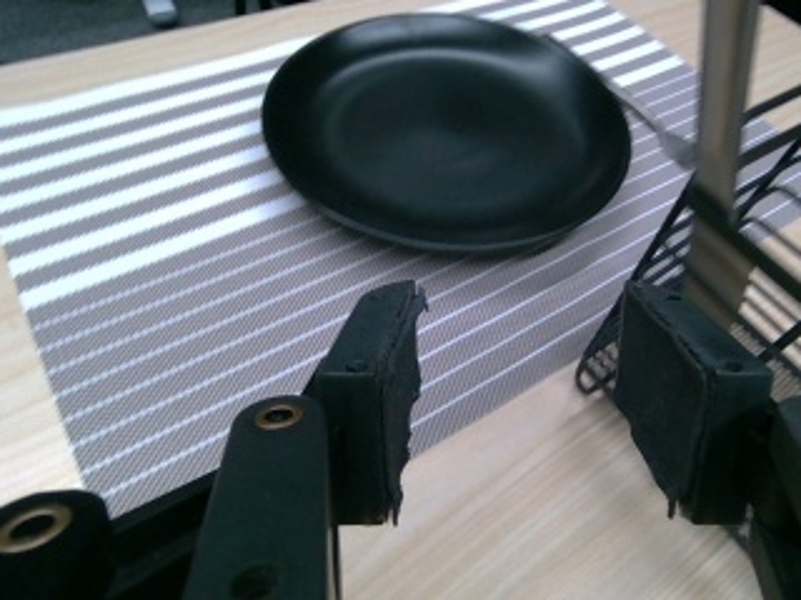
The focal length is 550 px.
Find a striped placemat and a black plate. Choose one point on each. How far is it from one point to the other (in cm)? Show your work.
Striped placemat: pixel (193, 281), depth ≈ 26.3 cm
Black plate: pixel (444, 126), depth ≈ 33.5 cm
Difference in the image plane ≈ 15.3 cm
Depth difference = 33.5 − 26.3 = 7.2 cm
Straight-line distance = √(difference in the image plane² + depth difference²) = √(15.3² + 7.2²) = 16.9 cm
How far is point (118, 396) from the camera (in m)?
0.228
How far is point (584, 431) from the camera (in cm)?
24.1
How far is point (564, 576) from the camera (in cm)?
20.7
